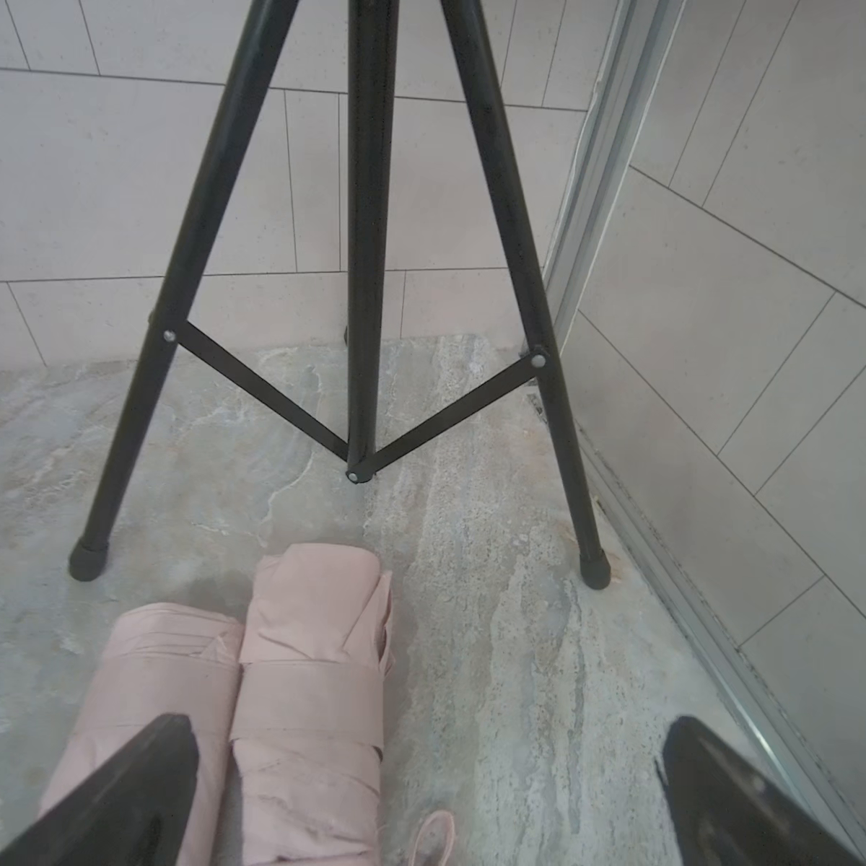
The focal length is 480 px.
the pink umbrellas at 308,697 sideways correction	Left 5.4 centimetres.
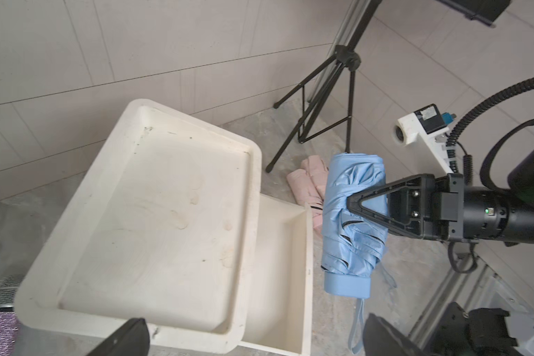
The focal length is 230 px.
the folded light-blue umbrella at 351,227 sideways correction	Right 11.5 centimetres.
